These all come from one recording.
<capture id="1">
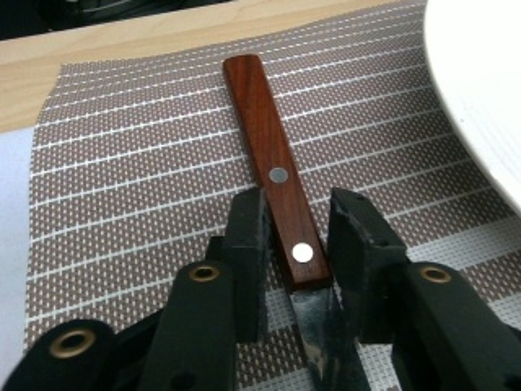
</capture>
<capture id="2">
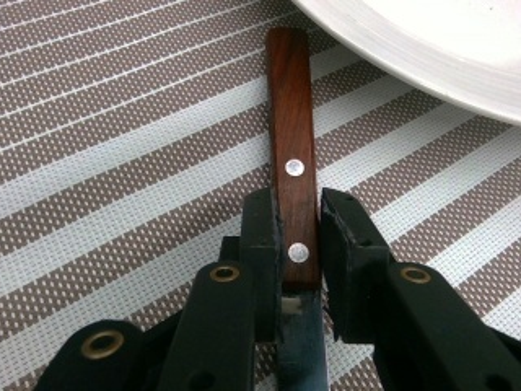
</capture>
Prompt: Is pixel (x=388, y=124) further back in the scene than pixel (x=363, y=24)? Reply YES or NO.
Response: YES.

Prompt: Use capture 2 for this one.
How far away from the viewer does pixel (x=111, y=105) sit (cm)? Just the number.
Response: 12.7

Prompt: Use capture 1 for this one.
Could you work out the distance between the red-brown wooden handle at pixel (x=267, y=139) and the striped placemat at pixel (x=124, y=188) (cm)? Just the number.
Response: 5.3

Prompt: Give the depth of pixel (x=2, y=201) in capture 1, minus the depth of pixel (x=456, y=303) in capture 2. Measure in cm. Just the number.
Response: 6.3

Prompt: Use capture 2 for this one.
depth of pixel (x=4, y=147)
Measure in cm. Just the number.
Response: 11.7

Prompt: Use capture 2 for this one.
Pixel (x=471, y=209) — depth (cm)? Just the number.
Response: 12.3

